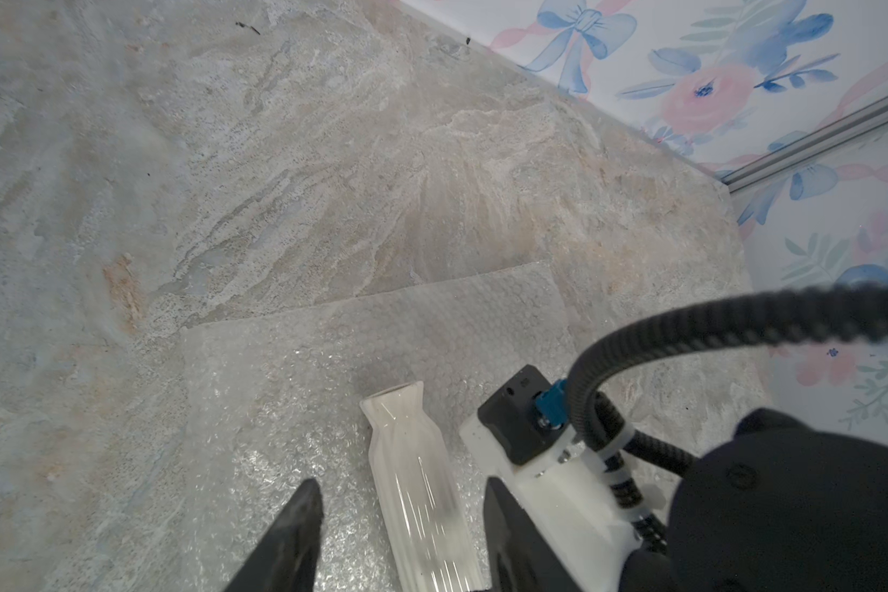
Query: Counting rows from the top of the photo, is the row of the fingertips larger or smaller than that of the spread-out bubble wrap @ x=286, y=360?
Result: larger
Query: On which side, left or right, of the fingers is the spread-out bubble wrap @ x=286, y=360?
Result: left
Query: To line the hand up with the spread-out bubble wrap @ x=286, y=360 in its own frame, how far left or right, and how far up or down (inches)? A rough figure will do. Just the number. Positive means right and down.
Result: [-4, 4]
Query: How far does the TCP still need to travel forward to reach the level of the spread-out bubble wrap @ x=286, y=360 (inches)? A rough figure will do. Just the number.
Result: 7
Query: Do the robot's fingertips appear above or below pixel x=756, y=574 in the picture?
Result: above
